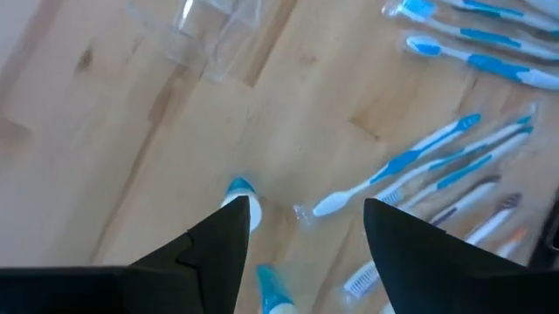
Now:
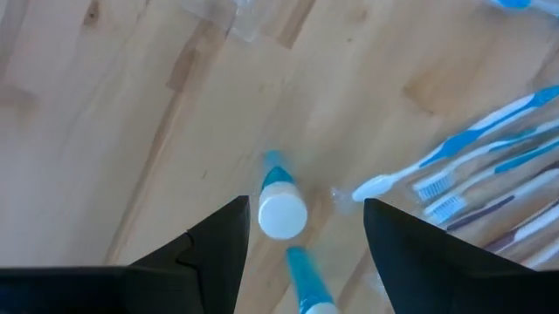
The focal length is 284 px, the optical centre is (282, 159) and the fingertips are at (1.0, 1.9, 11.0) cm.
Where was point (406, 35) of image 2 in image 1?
[349, 75]
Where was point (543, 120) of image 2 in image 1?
[469, 142]
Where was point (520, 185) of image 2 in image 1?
[459, 198]
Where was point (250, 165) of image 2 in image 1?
[220, 186]
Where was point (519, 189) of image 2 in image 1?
[459, 202]
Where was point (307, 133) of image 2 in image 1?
[269, 158]
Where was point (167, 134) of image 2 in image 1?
[144, 161]
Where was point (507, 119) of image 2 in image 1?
[440, 141]
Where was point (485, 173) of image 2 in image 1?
[428, 188]
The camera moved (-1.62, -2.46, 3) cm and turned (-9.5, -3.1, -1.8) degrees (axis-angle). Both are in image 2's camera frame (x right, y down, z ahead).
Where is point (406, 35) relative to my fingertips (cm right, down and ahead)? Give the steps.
Match in image 1: (349, 75)
Lens distortion: small
With the camera's turn undone = (349, 75) rotated by (9.5, 3.1, 1.8) degrees = (374, 21)
Disparity in x = 374 − 406 = -32 px
Pixels from centre = 374 − 282 = 92 px
Depth = (focal length × move right − pixels from centre × move ahead) / disparity = (284 × (-1.62) − 92 × 3) / (-32) = (-460.08 − 276) / (-32) = -736.08 / (-32) = 23.0 cm
Right of the camera ≈ 10.2 cm
Down from the camera ≈ -10.2 cm
Offset = (right, down, depth) − fingertips = (10.2, -10.2, 23.0) − (1.0, 1.9, 11.0) = (9.2, -12.1, 12.0) cm
Would closing now pinch that exact spot? no
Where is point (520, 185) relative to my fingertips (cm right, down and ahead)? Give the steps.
Match in image 1: (459, 198)
Lens distortion: small
With the camera's turn undone = (459, 198) rotated by (9.5, 3.1, 1.8) degrees = (478, 157)
Disparity in x = 478 − 520 = -42 px
Pixels from centre = 478 − 282 = 196 px
Depth = (focal length × move right − pixels from centre × move ahead) / disparity = (284 × (-1.62) − 196 × 3) / (-42) = (-460.08 − 588) / (-42) = -1048.08 / (-42) = 25.0 cm
Right of the camera ≈ 21.3 cm
Down from the camera ≈ 2.3 cm
Offset = (right, down, depth) − fingertips = (21.3, 2.3, 25.0) − (1.0, 1.9, 11.0) = (20.3, 0.4, 14.0) cm
Would closing now pinch that exact spot? no
